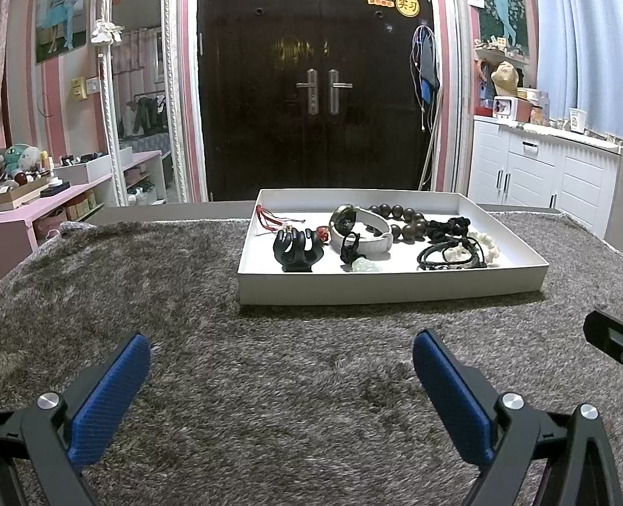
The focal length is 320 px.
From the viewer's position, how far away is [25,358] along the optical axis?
0.18 m

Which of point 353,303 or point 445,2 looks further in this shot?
point 445,2

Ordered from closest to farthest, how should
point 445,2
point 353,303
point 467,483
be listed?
point 467,483 < point 353,303 < point 445,2

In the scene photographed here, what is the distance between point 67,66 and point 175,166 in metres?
0.94

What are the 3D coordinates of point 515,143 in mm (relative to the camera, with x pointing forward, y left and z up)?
(1208, -968, 493)

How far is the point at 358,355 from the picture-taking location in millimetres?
226

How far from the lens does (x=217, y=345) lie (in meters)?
0.23

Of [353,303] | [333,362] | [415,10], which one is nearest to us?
[333,362]

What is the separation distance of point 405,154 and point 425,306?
5.979ft

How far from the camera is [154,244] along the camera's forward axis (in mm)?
376

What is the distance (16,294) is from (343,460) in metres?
0.38

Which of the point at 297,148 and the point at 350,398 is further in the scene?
the point at 297,148

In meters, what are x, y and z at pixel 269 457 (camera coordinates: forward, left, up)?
(0.149, 0.020, -0.112)

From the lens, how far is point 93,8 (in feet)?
3.39

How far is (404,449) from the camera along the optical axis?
0.503 feet

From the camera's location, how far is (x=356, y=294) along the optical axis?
0.28 metres

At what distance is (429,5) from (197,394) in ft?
7.44

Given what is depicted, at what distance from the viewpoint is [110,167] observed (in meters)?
1.41

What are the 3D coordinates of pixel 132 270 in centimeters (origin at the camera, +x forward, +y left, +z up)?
(31.6, 19.8, -2.1)

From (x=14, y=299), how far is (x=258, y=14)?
189.2 cm

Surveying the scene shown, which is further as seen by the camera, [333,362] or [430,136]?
[430,136]

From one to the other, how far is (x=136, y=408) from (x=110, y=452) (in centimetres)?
3.8

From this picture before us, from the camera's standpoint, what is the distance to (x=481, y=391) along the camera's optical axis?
0.07m
